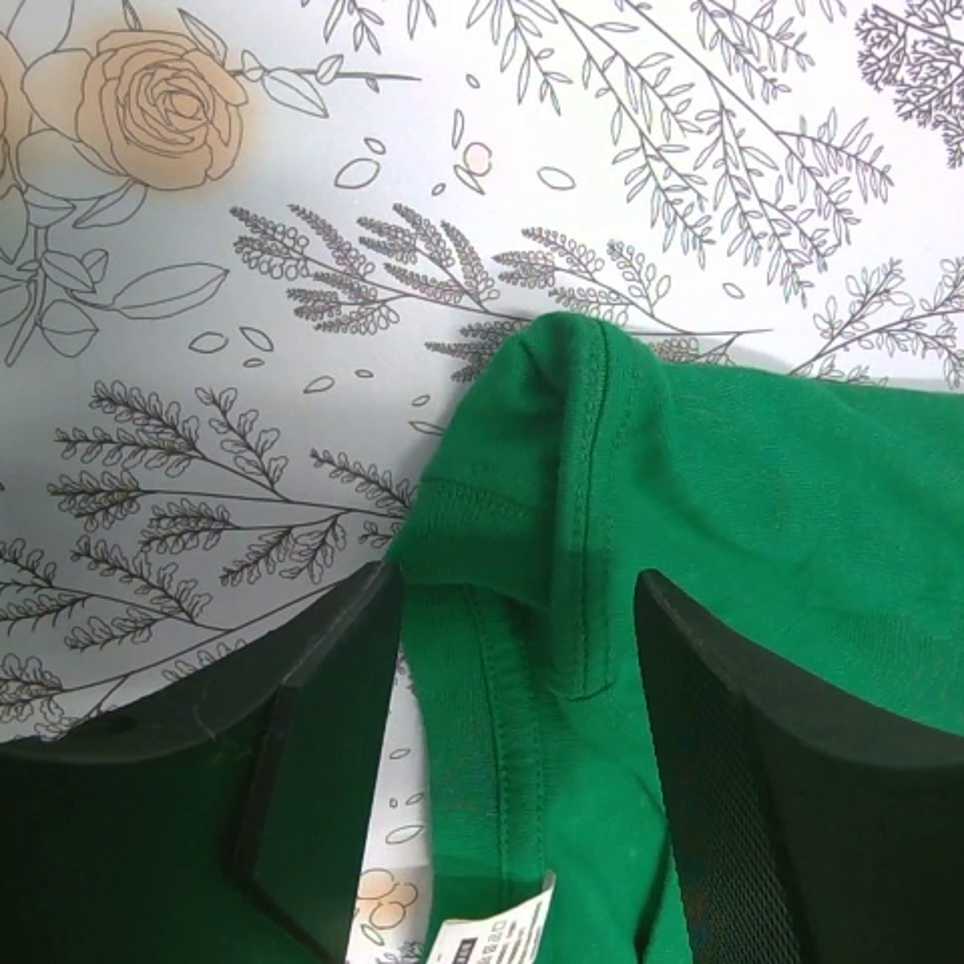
How far are the gripper fingertips from the green fabric seen at (960, 557)? Tell me briefly.
Answer:
4.9 inches in a straight line.
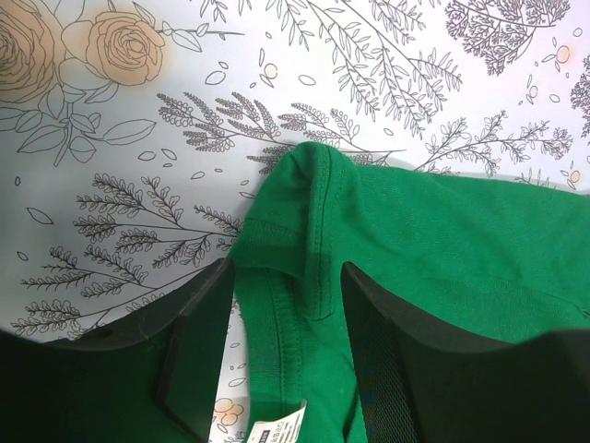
How far are the gripper fingertips from the green fabric seen at (490, 254)? Tell me briefly.
Answer:
4.9 inches in a straight line.
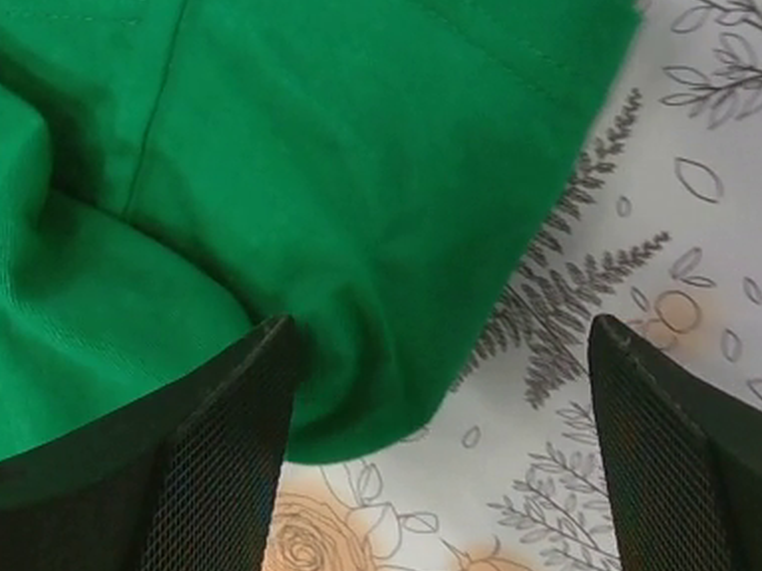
How far are the gripper fingertips from the green t-shirt seen at (104, 152)? Tell me briefly.
Answer:
4.0 inches in a straight line.
